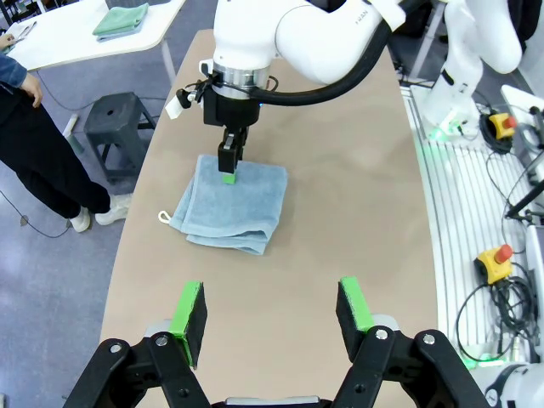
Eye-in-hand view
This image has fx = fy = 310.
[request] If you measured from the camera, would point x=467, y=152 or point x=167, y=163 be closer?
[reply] point x=167, y=163
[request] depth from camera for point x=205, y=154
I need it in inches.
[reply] ~25.0 inches
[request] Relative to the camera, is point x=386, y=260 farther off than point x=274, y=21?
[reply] yes
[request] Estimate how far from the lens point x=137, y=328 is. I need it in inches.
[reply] ~18.7 inches
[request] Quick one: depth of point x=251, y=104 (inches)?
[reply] ~17.9 inches
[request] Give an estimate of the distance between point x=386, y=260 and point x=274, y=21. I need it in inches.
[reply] ~17.2 inches
